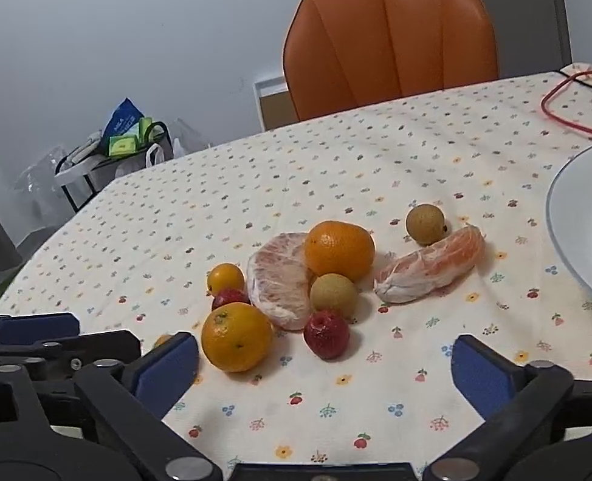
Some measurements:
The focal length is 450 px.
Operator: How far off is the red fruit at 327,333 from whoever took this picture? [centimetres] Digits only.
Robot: 23.3
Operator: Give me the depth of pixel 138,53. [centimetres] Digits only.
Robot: 193.3
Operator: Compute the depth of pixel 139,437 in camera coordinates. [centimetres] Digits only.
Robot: 6.5
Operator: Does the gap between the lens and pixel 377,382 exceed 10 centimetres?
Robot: yes
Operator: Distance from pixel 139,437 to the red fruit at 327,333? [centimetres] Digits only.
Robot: 17.4
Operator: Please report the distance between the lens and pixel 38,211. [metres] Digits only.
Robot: 2.488
